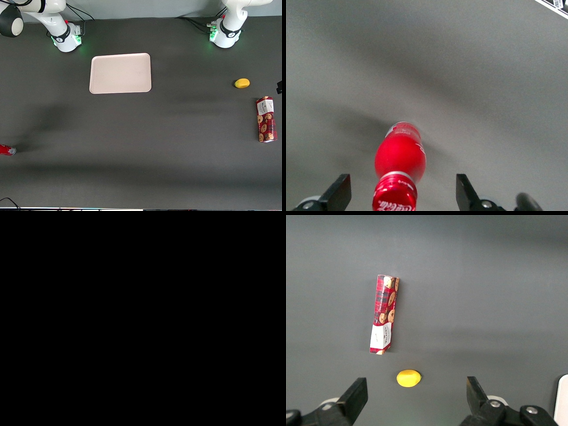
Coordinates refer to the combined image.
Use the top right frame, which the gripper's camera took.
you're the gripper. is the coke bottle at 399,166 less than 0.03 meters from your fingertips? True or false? true
